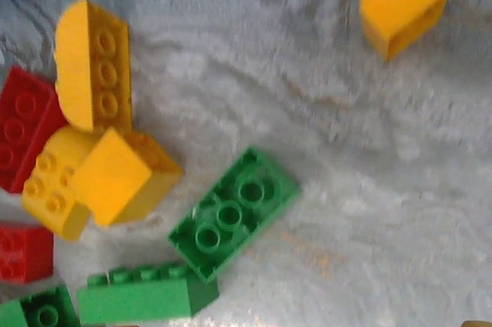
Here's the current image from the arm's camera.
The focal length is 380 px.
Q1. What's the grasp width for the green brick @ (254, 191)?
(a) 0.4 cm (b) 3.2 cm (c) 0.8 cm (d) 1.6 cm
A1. b

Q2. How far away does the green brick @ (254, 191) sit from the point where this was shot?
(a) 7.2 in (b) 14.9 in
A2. a

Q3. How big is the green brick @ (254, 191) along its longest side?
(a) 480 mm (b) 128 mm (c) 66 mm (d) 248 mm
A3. c

